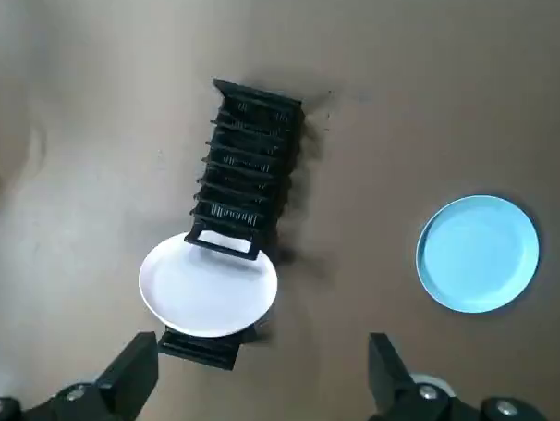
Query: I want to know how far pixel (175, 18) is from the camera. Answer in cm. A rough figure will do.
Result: 53cm
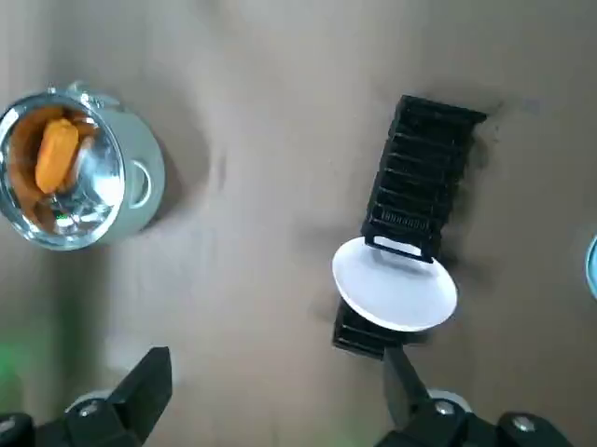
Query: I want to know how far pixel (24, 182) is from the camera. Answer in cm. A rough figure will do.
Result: 61cm
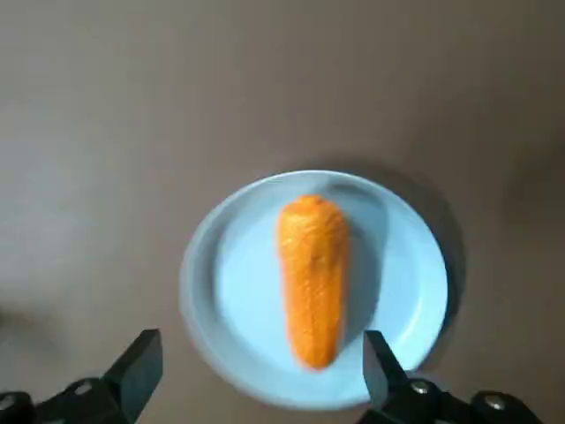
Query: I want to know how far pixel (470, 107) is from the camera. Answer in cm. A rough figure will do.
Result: 23cm
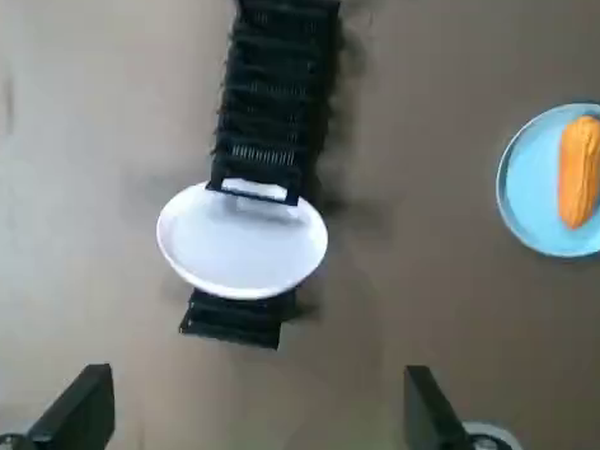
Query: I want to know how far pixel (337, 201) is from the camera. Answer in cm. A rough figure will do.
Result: 62cm
